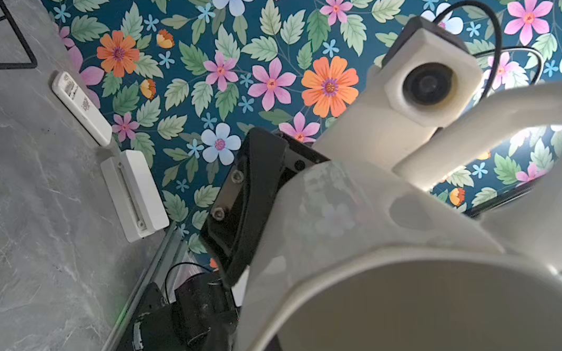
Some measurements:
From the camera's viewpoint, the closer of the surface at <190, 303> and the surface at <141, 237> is the surface at <190, 303>.
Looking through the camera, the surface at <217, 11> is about 27.0 inches away.
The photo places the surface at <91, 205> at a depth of 20.4 inches.
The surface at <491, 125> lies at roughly 4.3 inches from the camera.
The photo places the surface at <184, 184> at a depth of 30.7 inches.
